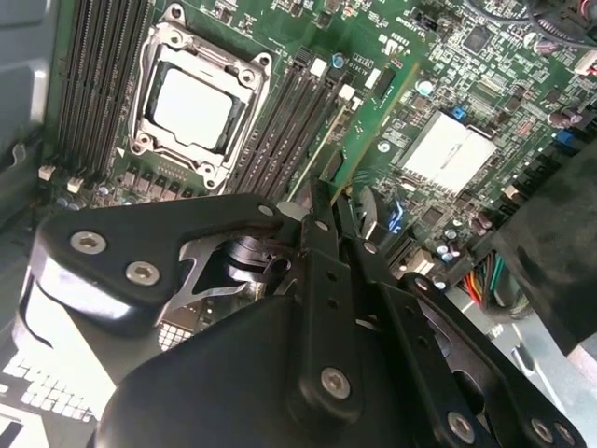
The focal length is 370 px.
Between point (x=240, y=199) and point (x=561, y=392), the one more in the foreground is point (x=240, y=199).
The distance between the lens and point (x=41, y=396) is 0.220 m.
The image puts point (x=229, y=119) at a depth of 0.238 m.
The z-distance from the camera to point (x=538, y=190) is 0.227 m.
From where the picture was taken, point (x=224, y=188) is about 0.266 m away.
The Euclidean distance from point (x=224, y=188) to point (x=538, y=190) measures 0.206 m.
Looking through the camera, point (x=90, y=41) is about 0.219 m away.
